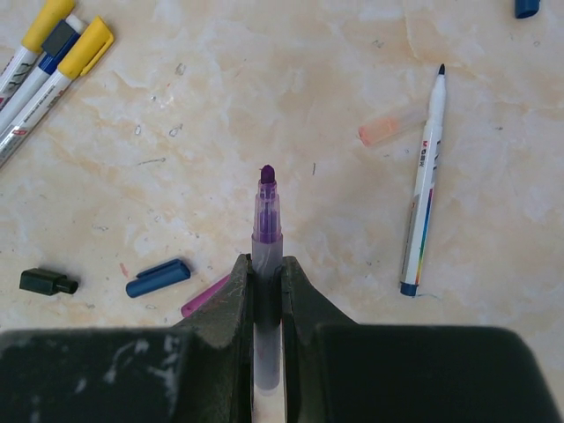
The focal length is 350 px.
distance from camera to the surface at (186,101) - 8.5 inches
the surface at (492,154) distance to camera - 7.9 inches
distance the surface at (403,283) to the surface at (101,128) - 8.4 inches
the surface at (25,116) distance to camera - 8.6 inches
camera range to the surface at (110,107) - 8.7 inches
